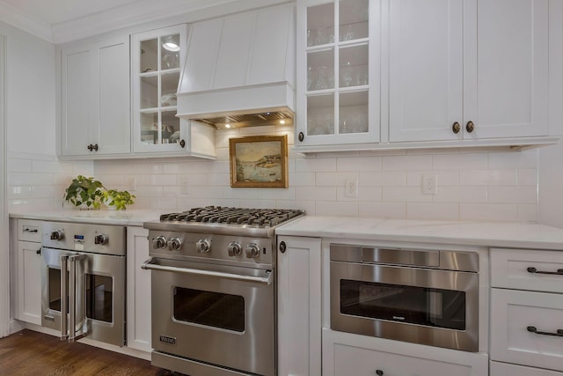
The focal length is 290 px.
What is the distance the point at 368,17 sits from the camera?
1745mm

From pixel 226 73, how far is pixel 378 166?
1200 millimetres

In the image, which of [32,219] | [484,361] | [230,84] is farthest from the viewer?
[32,219]

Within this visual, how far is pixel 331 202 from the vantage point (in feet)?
7.02

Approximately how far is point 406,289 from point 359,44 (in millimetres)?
1401

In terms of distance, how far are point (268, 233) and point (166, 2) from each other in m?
1.89

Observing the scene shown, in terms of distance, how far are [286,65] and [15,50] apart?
2.25 metres

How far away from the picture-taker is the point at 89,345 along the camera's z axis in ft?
7.27

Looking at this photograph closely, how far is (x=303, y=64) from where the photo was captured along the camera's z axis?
6.10 feet

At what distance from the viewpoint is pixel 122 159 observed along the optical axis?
9.09ft

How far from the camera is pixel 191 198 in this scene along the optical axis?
99.7 inches

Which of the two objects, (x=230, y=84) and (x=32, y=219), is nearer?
(x=230, y=84)

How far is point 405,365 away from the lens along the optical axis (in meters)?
1.39

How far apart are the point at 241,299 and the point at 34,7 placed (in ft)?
8.89

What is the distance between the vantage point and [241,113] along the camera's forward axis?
1.92m

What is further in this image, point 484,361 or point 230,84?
point 230,84

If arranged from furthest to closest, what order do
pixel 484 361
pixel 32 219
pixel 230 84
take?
pixel 32 219, pixel 230 84, pixel 484 361

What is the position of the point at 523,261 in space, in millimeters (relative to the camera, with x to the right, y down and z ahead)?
(1034, 315, 1257)

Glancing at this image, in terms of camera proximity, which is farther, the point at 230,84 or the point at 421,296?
the point at 230,84

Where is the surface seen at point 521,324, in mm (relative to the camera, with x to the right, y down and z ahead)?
(1032, 587, 1269)

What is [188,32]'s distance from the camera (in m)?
2.15

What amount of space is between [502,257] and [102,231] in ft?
7.53

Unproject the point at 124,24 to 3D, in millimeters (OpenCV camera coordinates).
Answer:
(-1249, -1302, 2344)
